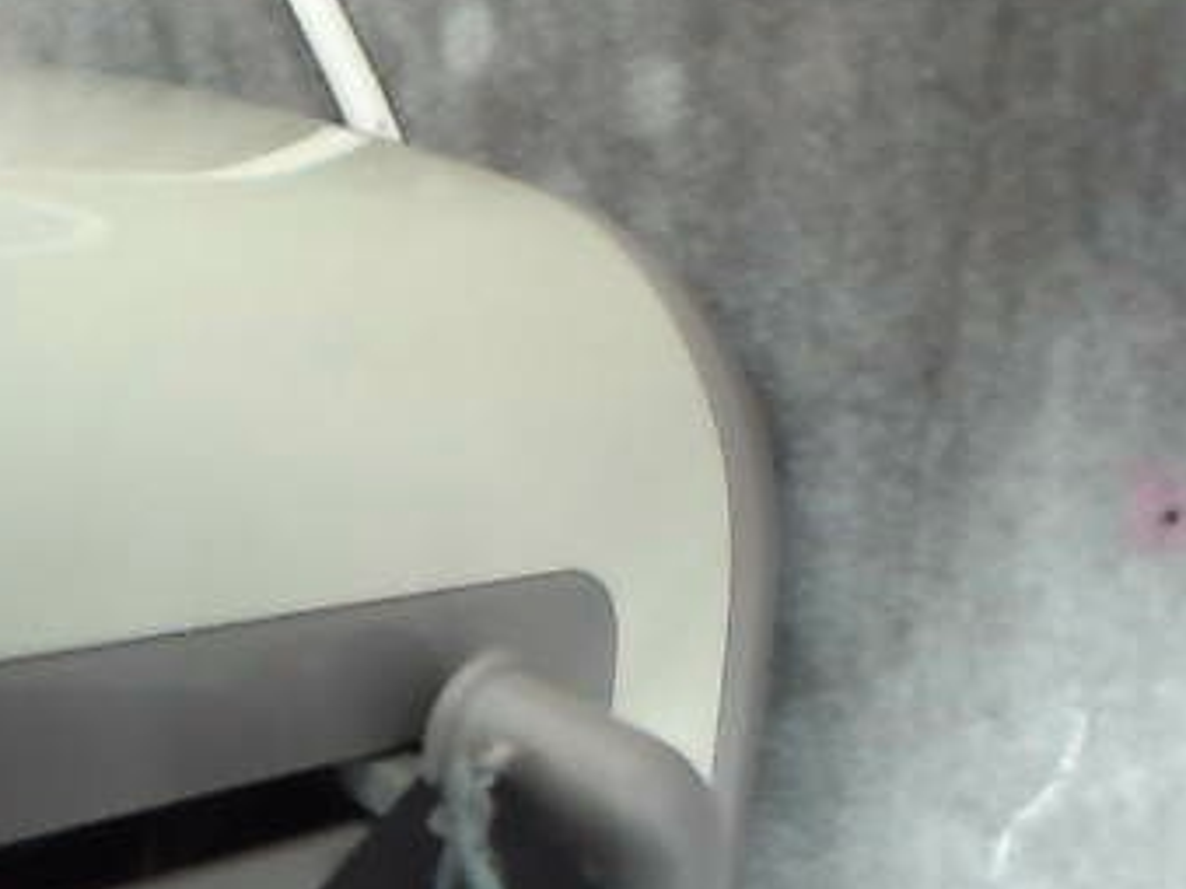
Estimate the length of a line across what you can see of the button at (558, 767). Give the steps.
True span: about 3.1 cm
Endpoints: (443, 686), (728, 888)
Span in pixels = sqrt((728 - 443)^2 + (888 - 686)^2) = 349 px
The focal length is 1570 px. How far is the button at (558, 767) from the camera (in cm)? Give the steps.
Depth = focal length * true span / span in pixels = 1570 * 3.1 / 349 = 13.9 cm
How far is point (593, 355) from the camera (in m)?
0.162
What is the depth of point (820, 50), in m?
0.188
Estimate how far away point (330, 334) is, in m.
0.139
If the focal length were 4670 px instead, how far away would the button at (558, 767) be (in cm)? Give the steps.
Depth = focal length * true span / span in pixels = 4670 * 3.1 / 349 = 41.5 cm
